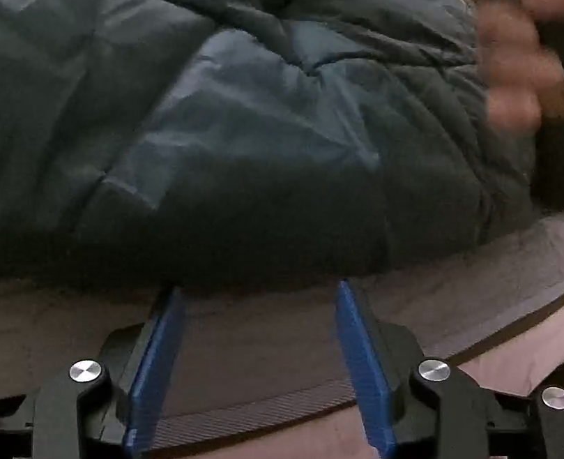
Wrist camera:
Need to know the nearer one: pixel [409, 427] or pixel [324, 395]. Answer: In this photo, of pixel [409, 427] and pixel [324, 395], the one closer to the camera is pixel [409, 427].
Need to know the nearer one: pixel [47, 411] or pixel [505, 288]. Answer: In this photo, of pixel [47, 411] and pixel [505, 288], the one closer to the camera is pixel [47, 411].
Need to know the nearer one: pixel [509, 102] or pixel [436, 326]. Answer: In this photo, of pixel [509, 102] and pixel [436, 326], the one closer to the camera is pixel [509, 102].
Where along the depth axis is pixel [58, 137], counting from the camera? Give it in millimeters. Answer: The depth of pixel [58, 137] is 118 mm.
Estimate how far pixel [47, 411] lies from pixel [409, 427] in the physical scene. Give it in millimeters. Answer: The 3D distance between pixel [409, 427] and pixel [47, 411] comes to 68 mm.
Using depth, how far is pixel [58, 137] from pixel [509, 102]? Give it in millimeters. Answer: The distance from pixel [58, 137] to pixel [509, 102] is 155 mm.
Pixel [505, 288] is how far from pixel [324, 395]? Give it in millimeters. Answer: From pixel [324, 395] to pixel [505, 288] it is 151 mm.
